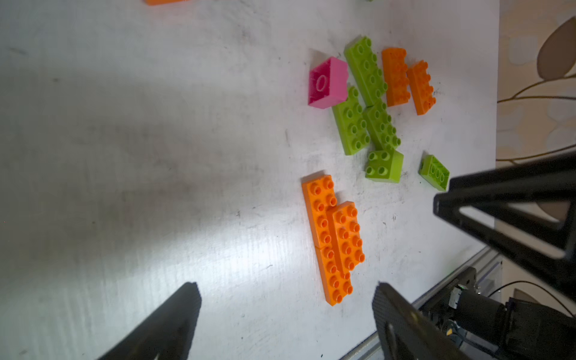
Fingertip proximity: the green cube at <358, 54> or the small pink plastic brick? The small pink plastic brick.
Horizontal and vertical move so the jaws point at the orange lego assembly at <421, 88>? A rough figure will do. Right by 187 millimeters / up by 68 millimeters.
What's the distance to the orange lego assembly at <421, 88> from the camera position? A rough figure will do. 279 millimeters.
